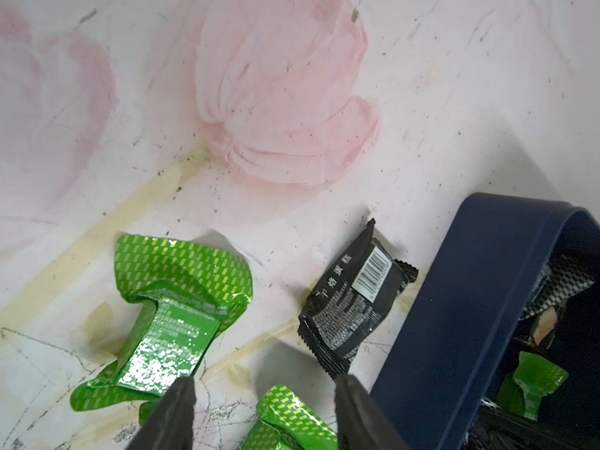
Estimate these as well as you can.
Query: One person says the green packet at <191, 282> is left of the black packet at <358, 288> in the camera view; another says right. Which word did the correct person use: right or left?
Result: left
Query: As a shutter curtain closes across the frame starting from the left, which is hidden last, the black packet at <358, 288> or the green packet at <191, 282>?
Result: the black packet
